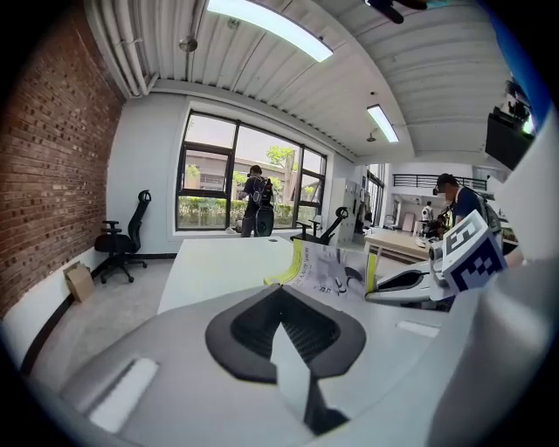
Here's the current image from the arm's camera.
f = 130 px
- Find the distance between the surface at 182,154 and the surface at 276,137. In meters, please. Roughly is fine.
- 2.0 meters
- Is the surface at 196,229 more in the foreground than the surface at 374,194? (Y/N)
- Y
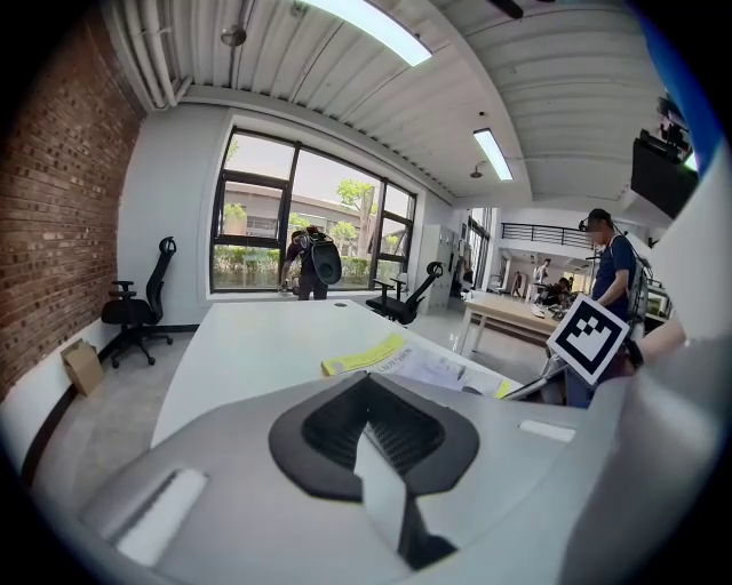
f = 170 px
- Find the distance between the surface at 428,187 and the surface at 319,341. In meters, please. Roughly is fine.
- 3.9 meters
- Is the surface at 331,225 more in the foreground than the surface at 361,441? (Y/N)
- N
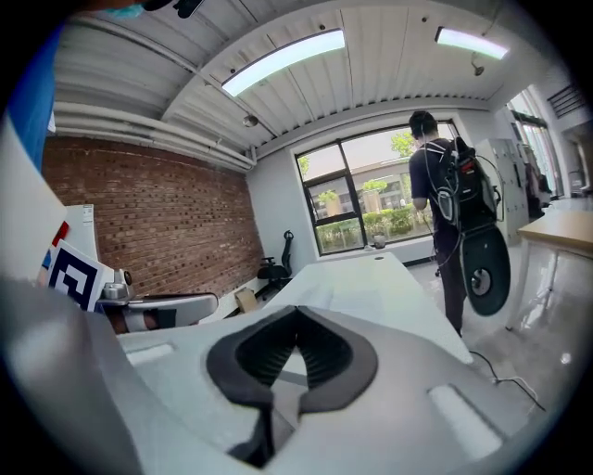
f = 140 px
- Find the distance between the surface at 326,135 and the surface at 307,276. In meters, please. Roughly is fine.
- 2.6 meters
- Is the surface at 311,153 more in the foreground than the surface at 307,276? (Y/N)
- N
